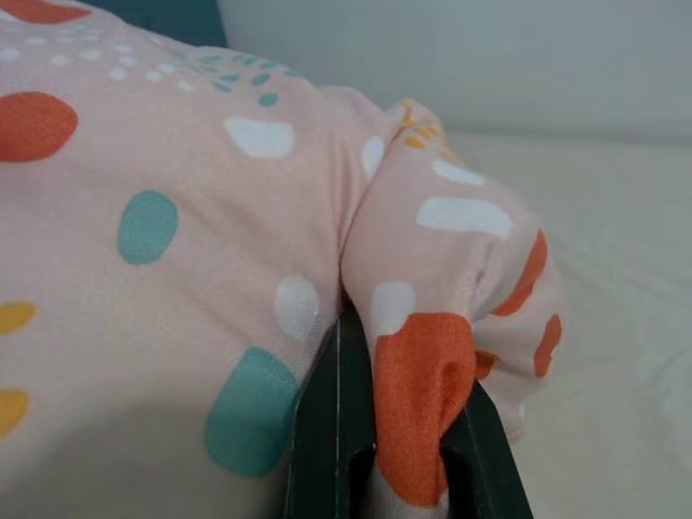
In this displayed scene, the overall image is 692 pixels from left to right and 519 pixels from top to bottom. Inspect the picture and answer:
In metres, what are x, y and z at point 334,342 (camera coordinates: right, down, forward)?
(-0.002, 0.017, 0.082)

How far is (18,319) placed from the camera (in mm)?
71

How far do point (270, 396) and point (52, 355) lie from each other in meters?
0.036

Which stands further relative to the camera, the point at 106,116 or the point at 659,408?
the point at 659,408

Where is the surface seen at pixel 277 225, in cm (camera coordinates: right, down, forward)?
(-1.5, -0.6, 9.6)

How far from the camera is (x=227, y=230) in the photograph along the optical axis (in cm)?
8.9

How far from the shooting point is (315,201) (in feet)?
0.340

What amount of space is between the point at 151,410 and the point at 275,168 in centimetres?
5.7

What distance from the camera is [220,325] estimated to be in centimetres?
8.2

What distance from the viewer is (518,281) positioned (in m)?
0.101

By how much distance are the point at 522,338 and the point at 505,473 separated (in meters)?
0.055

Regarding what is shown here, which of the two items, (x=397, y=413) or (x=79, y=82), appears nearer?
(x=397, y=413)

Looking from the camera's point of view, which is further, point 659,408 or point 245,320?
point 659,408

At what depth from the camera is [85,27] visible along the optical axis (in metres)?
0.120

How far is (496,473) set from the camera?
0.062 m

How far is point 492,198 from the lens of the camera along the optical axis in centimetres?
10.6

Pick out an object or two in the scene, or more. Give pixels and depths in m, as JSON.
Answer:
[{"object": "cover", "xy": [421, 378], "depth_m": 0.067}]

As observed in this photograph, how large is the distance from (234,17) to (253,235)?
0.874m
